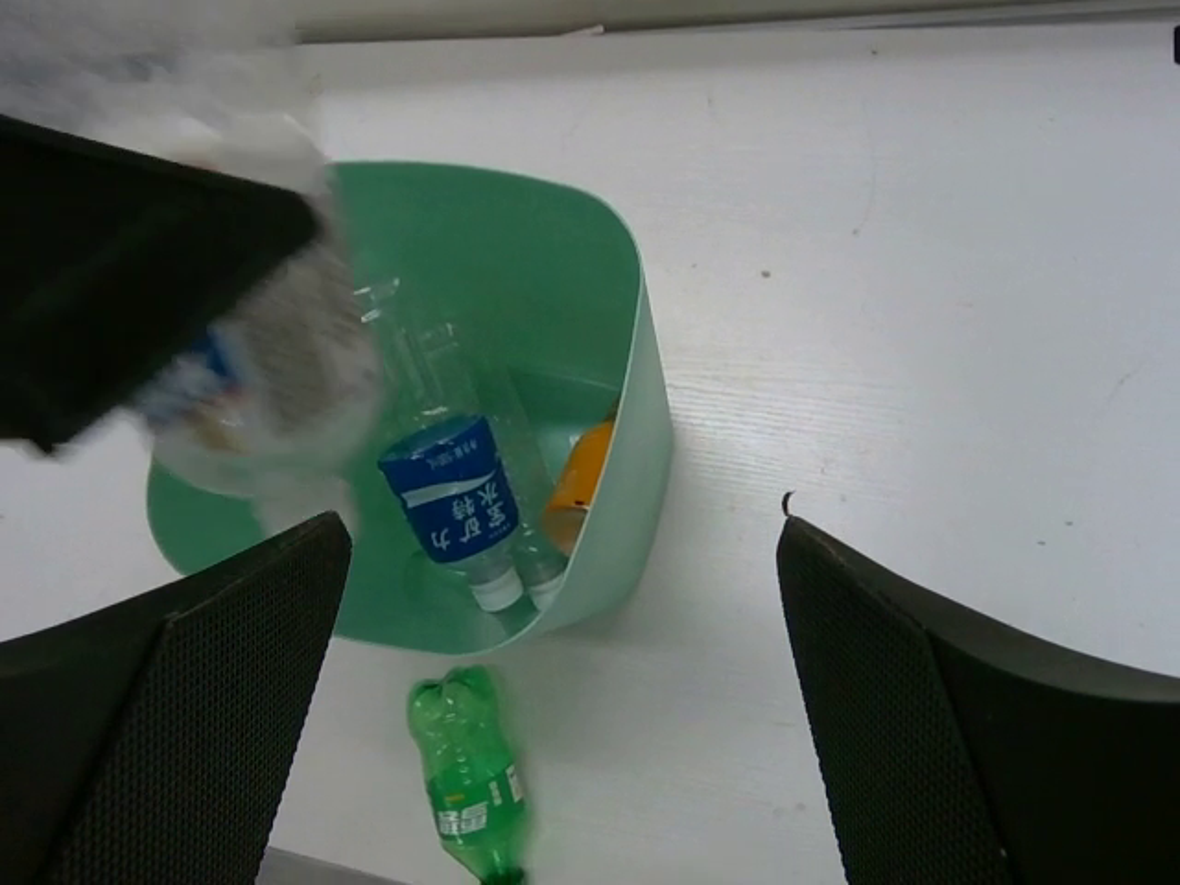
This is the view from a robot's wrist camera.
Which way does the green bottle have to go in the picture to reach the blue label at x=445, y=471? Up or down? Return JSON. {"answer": "up"}
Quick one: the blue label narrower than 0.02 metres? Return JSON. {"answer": false}
